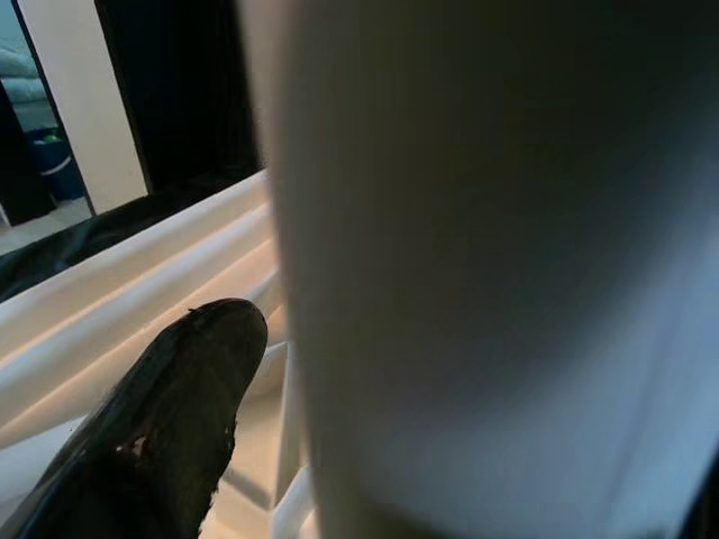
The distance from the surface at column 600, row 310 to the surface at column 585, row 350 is 10 mm.
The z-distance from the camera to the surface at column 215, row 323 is 69 mm.
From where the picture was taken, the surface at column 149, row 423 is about 64 mm away.
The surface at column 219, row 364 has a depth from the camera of 74 mm.
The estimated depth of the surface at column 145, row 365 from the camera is 68 mm.
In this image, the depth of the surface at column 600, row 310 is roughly 99 mm.
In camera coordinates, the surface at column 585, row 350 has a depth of 95 mm.
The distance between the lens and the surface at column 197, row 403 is 71 mm.
